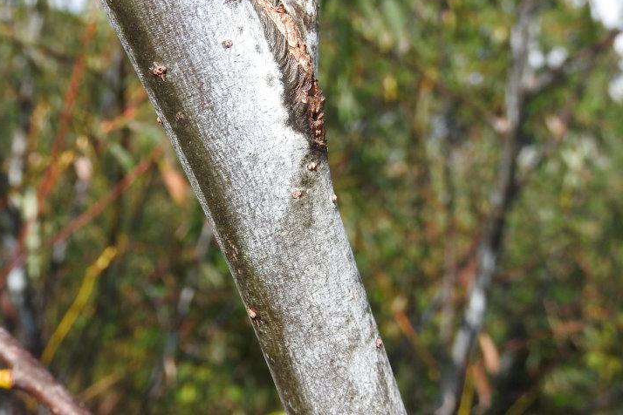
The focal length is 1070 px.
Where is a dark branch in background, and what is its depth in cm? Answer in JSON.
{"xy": [179, 321], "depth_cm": 176.6}
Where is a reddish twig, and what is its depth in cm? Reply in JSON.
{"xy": [58, 138], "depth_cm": 131.8}
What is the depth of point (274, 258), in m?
0.693
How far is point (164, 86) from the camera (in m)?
0.684
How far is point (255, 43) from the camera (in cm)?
69.2
